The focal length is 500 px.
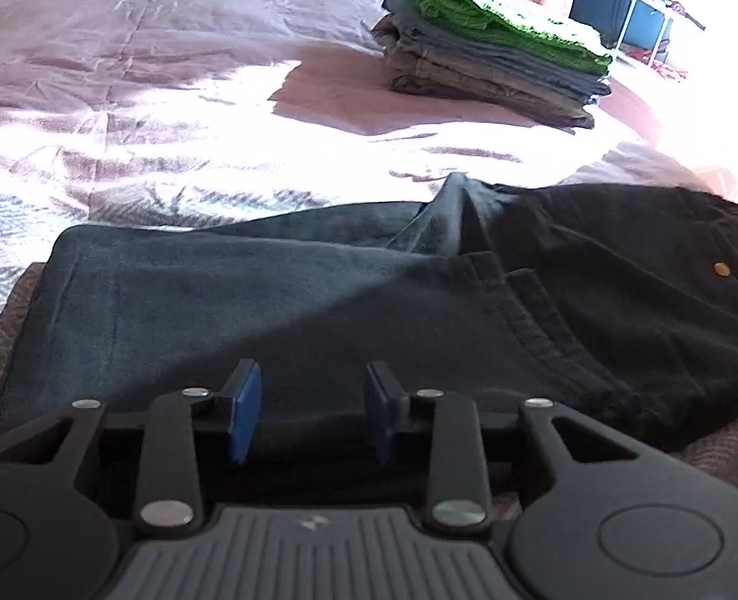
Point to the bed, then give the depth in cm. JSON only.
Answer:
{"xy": [109, 92], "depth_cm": 45.6}

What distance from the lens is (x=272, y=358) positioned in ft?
0.660

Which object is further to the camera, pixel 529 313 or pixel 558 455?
pixel 529 313

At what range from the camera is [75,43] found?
0.538 m

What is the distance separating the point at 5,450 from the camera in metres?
0.067

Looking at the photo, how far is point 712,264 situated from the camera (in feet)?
1.111

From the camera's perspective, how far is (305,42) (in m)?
0.690

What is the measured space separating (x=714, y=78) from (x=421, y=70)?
34.24 inches

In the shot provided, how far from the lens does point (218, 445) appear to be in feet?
0.305

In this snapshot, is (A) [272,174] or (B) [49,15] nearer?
(A) [272,174]

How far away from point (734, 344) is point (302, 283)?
0.952 ft

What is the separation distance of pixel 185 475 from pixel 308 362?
136 mm

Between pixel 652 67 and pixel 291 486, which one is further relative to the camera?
pixel 652 67

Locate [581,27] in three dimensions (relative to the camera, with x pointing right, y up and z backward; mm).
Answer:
(343, 409, -642)

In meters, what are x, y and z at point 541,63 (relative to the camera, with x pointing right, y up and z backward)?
(0.238, 0.306, -0.586)

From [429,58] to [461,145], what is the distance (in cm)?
17.4

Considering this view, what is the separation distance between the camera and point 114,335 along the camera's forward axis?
0.610 feet

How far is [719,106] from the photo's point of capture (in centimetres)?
92.1
